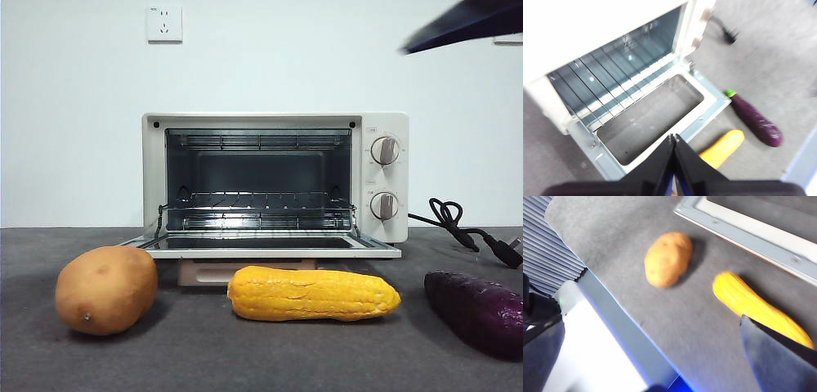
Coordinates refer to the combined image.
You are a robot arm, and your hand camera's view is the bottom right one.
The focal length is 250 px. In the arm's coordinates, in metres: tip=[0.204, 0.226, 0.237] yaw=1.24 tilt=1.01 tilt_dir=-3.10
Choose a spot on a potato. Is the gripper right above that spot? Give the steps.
Potato: pixel (668, 258)
Where the gripper would land: (745, 378)
Error right in the picture ≈ -0.068 m
Error up in the picture ≈ 0.159 m
Picture right, in the arm's axes = (cos(yaw), sin(yaw)) = (cos(1.24), sin(1.24)) = (0.325, 0.946)
Picture up, in the arm's axes = (-sin(yaw), cos(yaw)) = (-0.946, 0.325)
Move = error right × picture right + error up × picture up = -0.068 × (0.325, 0.946) + 0.159 × (-0.946, 0.325) = (-0.173, -0.013) m
Goal = tip + move = (0.204, 0.226) + (-0.173, -0.013) = (0.031, 0.213) m
Distance to move = √((-0.173)² + (-0.013)²) = 0.173 m
Lined up (within 0.02 m)? 0.173 ≥ 0.02, so no
